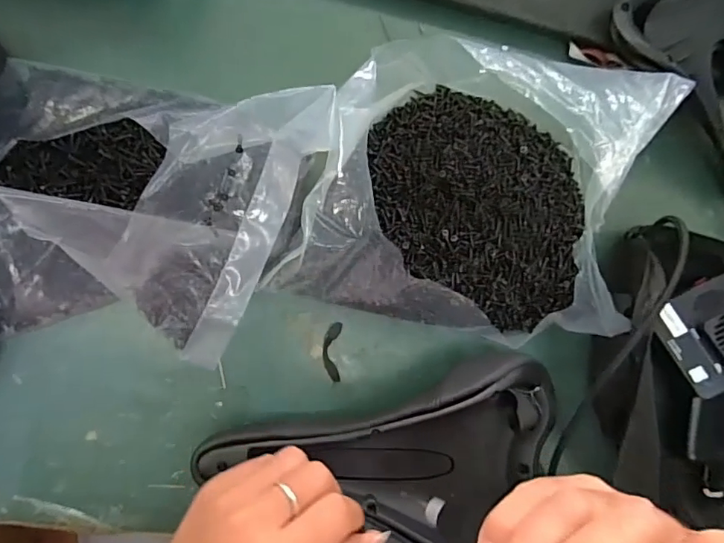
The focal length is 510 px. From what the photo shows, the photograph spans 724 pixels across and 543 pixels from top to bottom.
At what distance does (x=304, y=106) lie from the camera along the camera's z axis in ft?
1.16

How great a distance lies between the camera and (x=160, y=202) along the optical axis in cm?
32.0

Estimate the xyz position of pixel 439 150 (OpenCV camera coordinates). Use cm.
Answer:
(5.7, -9.1, 39.9)

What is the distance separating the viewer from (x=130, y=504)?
1.163 ft

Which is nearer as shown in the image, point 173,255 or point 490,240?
point 173,255

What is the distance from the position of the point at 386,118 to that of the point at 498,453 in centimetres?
26.9

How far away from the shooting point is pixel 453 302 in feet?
1.31

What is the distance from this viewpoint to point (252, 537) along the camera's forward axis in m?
0.25

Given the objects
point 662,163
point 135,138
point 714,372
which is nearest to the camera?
point 135,138

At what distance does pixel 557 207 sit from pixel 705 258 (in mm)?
126

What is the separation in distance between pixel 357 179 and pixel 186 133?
11.3 centimetres

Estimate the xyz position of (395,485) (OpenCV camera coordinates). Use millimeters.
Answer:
(24, 156, 368)

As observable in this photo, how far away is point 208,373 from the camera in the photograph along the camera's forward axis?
0.37m

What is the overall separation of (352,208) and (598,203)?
179mm

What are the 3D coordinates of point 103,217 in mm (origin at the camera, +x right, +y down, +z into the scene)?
(-171, -35, 330)

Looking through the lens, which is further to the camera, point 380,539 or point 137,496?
point 137,496

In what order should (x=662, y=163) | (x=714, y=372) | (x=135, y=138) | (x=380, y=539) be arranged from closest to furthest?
1. (x=380, y=539)
2. (x=135, y=138)
3. (x=714, y=372)
4. (x=662, y=163)

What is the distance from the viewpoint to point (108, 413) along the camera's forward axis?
35.1cm

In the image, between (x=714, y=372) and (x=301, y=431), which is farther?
(x=714, y=372)

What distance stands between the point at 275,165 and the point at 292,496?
0.22 metres

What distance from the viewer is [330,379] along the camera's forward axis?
0.39 metres

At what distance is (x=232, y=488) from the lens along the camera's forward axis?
0.934 feet

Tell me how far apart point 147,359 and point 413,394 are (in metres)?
0.20
